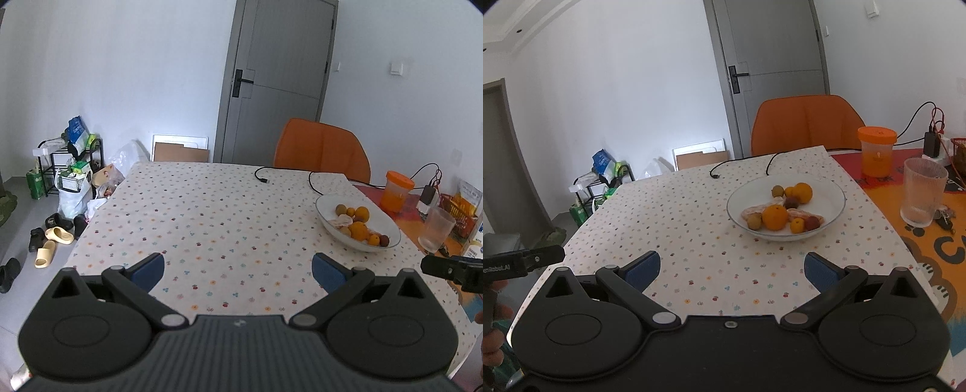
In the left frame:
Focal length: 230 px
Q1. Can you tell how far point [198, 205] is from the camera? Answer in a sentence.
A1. The depth is 44.8 cm.

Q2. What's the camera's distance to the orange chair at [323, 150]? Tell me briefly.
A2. 93.3 cm, roughly.

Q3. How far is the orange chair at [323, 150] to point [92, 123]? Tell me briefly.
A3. Somewhere around 179.0 cm.

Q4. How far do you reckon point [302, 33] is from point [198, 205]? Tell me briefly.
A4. Approximately 183.0 cm.

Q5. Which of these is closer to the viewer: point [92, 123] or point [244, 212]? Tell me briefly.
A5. Closer: point [244, 212]

